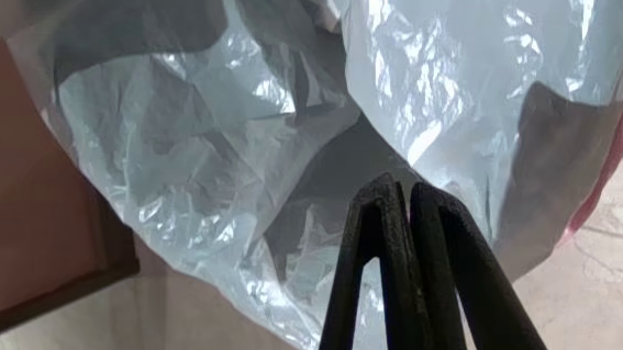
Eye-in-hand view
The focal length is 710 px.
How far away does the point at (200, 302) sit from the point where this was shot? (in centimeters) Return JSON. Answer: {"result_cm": 76.5}
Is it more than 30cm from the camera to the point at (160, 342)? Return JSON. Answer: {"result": true}
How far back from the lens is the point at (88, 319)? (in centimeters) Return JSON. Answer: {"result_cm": 92.9}
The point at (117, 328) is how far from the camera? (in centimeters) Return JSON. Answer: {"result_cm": 88.5}
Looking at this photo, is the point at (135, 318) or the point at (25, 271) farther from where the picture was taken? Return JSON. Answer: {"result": "point at (135, 318)"}
